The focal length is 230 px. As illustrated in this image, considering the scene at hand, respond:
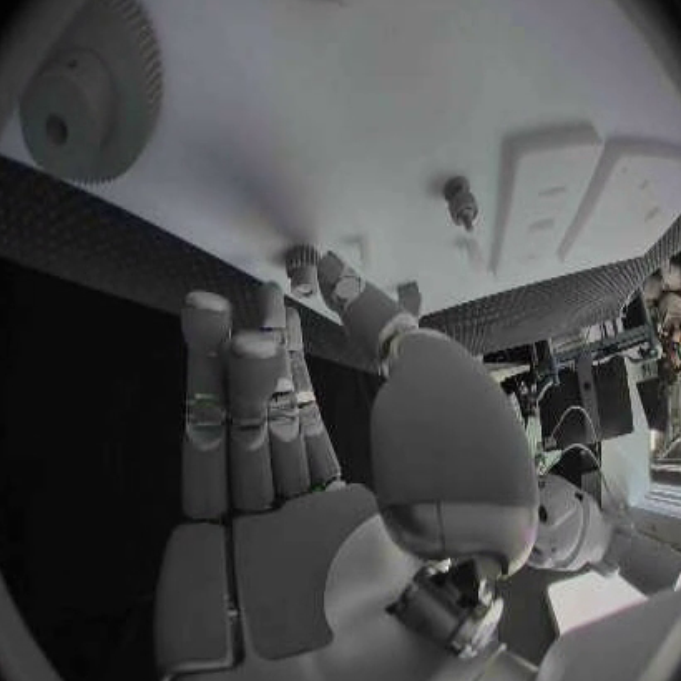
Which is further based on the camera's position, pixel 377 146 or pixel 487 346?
pixel 487 346

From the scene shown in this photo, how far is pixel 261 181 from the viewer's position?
0.284 ft

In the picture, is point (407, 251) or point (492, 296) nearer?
point (407, 251)

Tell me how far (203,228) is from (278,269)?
0.056 metres

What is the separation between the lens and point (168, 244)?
0.107 meters

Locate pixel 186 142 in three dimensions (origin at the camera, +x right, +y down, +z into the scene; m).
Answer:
(-0.058, -0.062, 0.061)

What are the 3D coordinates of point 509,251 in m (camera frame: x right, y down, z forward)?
(0.123, -0.054, 0.132)

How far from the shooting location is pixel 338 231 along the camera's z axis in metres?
0.122

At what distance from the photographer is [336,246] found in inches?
5.23

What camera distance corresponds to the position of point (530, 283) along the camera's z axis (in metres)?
0.182

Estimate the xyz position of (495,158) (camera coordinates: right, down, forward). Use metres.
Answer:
(0.070, -0.069, 0.076)

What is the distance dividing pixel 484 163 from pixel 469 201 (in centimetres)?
1.7

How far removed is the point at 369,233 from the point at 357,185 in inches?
1.29

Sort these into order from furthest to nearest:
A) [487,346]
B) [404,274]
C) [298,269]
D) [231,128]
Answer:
1. [487,346]
2. [404,274]
3. [298,269]
4. [231,128]

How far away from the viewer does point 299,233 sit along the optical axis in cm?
11.9

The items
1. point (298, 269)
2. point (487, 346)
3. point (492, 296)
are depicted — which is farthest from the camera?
point (487, 346)

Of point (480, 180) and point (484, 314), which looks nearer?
point (480, 180)

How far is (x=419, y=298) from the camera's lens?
6.84 inches

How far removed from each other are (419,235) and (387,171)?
0.048 meters

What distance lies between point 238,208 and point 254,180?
17mm

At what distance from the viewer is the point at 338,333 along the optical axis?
0.969 feet

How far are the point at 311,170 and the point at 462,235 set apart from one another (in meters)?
0.100

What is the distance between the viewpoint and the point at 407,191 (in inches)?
3.88
